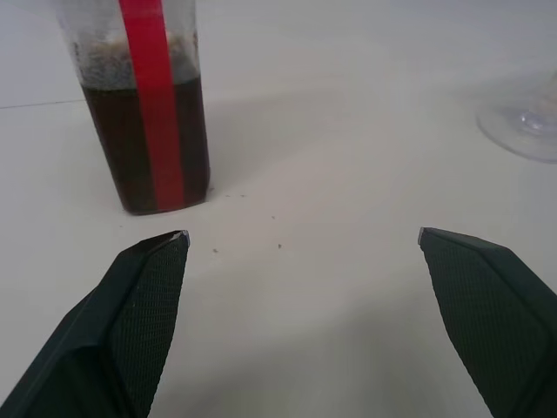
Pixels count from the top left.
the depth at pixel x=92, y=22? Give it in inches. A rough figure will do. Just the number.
4
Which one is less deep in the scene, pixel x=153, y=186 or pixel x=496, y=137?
pixel x=153, y=186
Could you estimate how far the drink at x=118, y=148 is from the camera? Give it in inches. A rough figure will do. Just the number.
5
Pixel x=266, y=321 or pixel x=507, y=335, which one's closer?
pixel x=507, y=335
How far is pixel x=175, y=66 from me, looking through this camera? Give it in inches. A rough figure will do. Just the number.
5
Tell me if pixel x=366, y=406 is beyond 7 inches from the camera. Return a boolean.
false
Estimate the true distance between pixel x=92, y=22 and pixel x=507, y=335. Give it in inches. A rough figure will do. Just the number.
6
